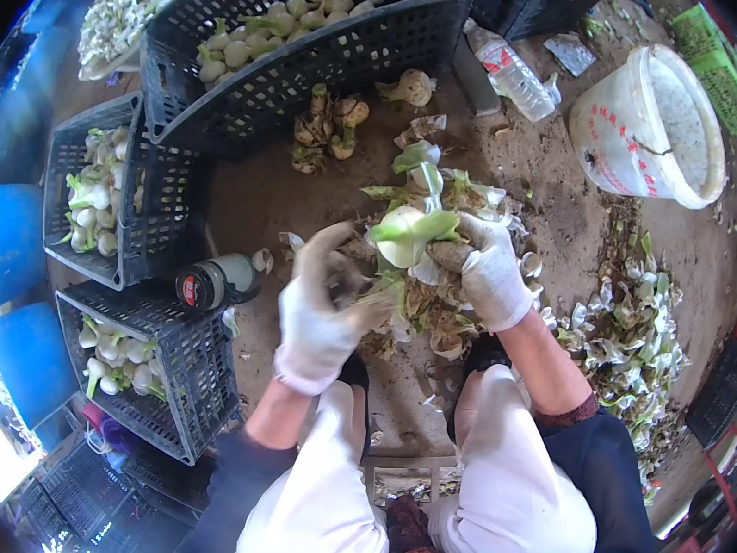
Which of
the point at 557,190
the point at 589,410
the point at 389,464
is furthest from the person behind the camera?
the point at 389,464

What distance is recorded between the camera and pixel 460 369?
51.6 centimetres

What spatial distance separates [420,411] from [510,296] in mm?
422

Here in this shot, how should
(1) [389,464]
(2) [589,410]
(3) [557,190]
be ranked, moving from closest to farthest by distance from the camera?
(2) [589,410] → (3) [557,190] → (1) [389,464]

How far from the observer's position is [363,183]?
1.521 ft

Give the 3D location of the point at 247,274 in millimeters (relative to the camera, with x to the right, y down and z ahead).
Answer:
(-216, -5, 482)

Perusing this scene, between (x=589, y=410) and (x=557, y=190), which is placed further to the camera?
(x=557, y=190)

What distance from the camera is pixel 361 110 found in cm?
39.2

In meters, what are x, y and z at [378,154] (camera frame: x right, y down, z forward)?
(0.016, -0.206, 0.453)

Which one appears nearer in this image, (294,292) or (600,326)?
(294,292)

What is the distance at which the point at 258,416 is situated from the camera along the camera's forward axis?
26.6 cm

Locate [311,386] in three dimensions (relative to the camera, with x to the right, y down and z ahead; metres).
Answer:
(-0.052, 0.099, 0.243)

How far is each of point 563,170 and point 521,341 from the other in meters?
0.384

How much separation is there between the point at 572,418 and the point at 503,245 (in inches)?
8.26

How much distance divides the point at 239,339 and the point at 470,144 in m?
0.594

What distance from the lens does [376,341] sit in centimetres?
50.6

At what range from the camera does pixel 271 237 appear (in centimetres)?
50.6

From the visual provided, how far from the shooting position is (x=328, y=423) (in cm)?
30.1

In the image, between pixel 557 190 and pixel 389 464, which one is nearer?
pixel 557 190

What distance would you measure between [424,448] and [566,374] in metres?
0.467

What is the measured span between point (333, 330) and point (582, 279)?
1.685 ft

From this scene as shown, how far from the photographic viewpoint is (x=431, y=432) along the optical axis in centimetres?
56.3

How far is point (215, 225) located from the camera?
51.0cm
